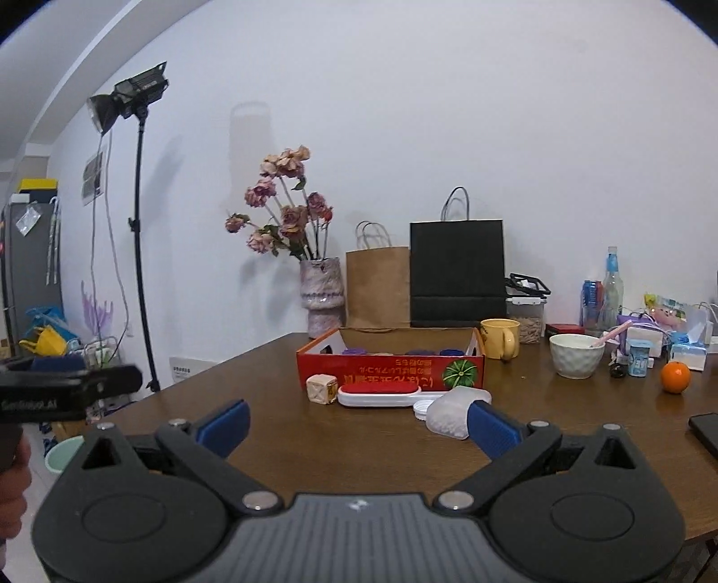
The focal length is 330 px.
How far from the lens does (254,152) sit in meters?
1.082

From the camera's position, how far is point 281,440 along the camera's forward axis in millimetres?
422

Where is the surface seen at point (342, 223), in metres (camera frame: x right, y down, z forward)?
(-0.056, -0.316, 1.022)

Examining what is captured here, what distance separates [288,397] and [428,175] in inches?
28.87

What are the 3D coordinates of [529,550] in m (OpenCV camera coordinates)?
(0.027, 0.037, 0.039)

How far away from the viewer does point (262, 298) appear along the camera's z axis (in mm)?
1185

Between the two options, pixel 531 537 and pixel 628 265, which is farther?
pixel 628 265

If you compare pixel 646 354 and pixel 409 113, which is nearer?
pixel 646 354

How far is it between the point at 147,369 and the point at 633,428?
196.9 cm

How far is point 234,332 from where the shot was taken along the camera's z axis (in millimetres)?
1264

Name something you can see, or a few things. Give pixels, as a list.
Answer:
- clear jar (453, 414)

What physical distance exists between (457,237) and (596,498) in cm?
83.0

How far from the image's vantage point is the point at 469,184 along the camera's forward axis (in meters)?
0.866

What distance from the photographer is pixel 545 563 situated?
0.036 metres

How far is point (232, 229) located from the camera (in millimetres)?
972

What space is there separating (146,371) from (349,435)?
1625mm

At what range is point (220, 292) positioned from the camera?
1.250 meters

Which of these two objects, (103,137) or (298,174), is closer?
(298,174)
